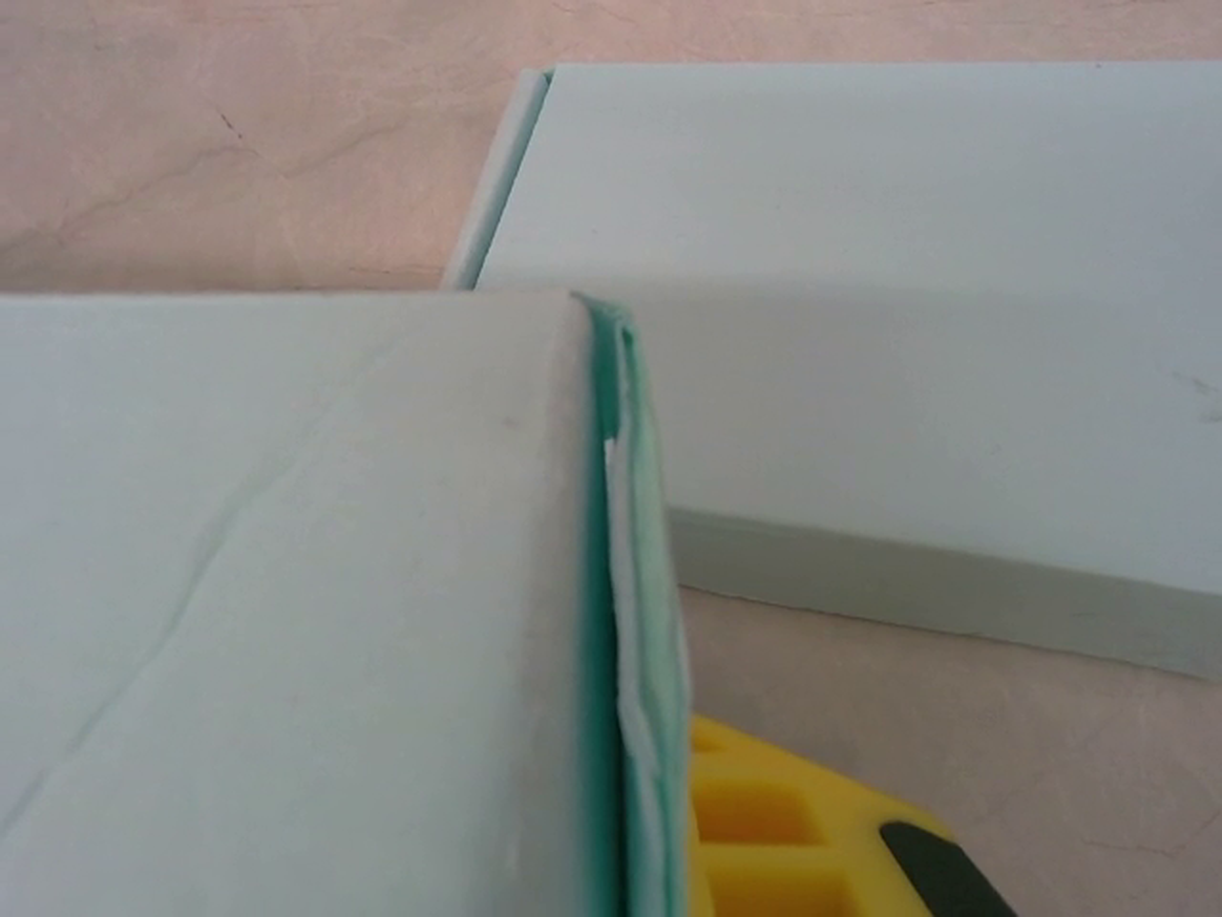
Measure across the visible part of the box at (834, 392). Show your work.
Actual size ≈ 10.9 cm
Endpoints: (834, 65), (834, 610)
Size in the image = 610 - 65 = 545 px
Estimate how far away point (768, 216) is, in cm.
14.1
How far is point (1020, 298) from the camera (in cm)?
12.3
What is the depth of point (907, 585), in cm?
12.6
